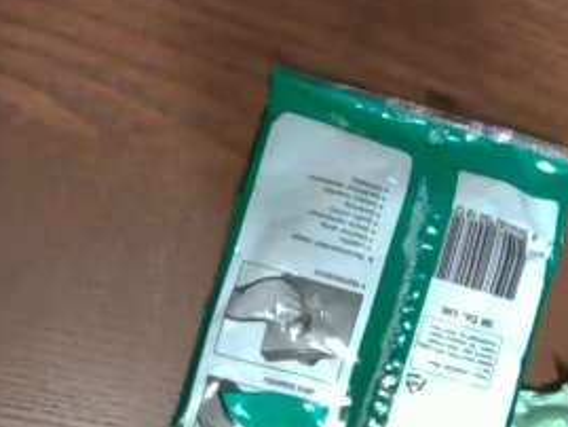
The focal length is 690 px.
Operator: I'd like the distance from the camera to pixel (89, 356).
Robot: ~28.3 cm
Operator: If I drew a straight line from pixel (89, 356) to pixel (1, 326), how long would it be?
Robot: ~3.6 cm
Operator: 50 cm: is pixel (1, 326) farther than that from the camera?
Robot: no
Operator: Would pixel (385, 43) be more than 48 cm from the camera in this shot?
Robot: no
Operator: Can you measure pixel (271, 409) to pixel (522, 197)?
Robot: ~13.9 cm
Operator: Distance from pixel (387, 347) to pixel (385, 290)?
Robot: ~2.3 cm
